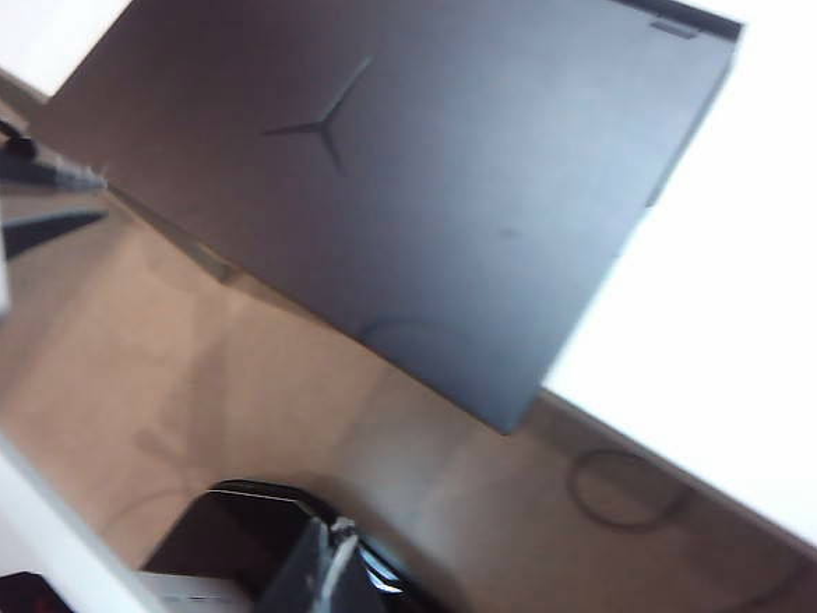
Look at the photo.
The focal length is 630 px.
camera-to-small angular Y-shaped emblem located at (x=319, y=127) distance: 37.0 cm
the small angular Y-shaped emblem located at (x=319, y=127) lateral displacement relative to the gripper: left 3.6 cm
